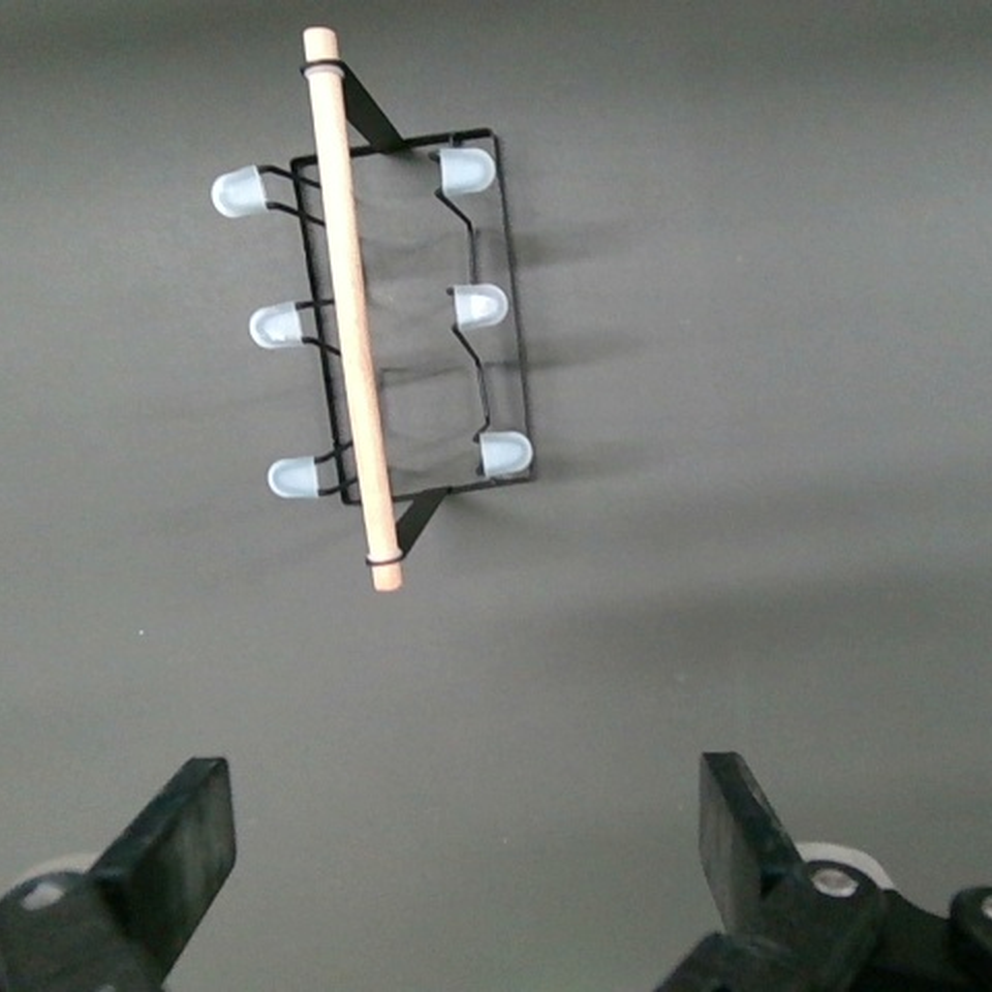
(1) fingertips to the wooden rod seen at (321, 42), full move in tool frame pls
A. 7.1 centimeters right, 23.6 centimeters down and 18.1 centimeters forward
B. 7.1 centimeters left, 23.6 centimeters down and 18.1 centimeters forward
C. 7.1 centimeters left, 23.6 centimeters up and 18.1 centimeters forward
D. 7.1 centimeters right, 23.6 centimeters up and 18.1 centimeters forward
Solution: C.
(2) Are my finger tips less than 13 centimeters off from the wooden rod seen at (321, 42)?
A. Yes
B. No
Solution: B.
